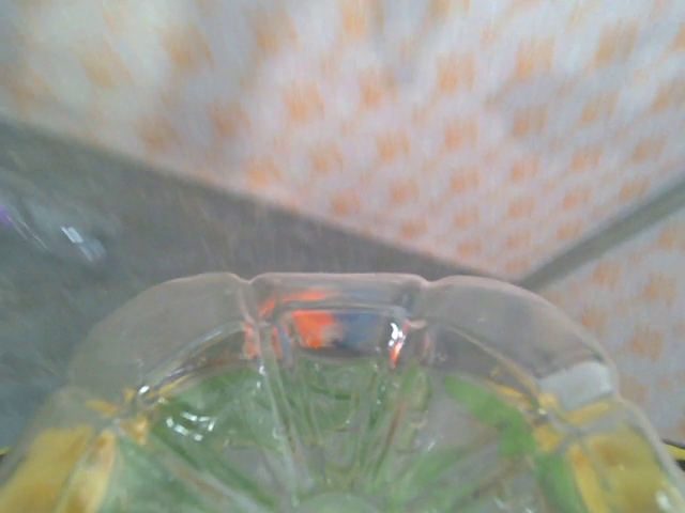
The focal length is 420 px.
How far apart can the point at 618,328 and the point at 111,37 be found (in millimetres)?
879

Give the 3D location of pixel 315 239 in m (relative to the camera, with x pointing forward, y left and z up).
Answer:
(0.636, 0.033, 0.027)

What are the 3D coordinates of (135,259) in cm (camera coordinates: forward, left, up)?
(46.0, 22.1, -0.2)

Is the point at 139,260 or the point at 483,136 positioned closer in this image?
the point at 139,260

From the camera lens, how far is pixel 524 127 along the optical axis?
0.584 m

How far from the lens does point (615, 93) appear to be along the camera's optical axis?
0.553 metres

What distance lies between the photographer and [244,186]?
1.991 ft

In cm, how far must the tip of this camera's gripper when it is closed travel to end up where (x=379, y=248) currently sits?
62.4

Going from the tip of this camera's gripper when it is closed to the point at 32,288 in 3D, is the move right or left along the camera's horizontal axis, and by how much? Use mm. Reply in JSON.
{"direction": "left", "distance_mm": 285}

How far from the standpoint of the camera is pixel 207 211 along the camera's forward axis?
0.552 meters

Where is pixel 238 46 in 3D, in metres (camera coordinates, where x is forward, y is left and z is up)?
(0.455, 0.108, 0.230)

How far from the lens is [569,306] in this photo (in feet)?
2.739

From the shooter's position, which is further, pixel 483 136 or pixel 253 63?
pixel 483 136

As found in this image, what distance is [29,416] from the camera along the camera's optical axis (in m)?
0.335

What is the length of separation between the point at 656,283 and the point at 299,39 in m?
0.703

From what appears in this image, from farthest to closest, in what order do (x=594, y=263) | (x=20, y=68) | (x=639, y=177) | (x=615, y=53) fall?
(x=594, y=263)
(x=639, y=177)
(x=615, y=53)
(x=20, y=68)

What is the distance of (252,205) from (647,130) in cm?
58.6

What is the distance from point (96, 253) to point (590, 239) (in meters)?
0.828

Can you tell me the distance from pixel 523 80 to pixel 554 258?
1.488 feet

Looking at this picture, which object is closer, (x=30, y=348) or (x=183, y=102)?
(x=30, y=348)

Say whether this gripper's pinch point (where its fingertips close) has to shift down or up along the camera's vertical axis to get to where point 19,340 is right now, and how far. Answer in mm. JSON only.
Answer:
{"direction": "down", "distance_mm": 37}

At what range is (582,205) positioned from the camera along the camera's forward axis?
737 mm

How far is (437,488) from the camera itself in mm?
142

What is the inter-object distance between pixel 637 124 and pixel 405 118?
346 millimetres

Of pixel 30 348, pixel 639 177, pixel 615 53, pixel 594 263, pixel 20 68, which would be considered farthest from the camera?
pixel 594 263

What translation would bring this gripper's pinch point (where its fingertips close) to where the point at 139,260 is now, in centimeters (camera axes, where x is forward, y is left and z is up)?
(36.8, 21.9, 3.2)

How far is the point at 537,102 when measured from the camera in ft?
1.809
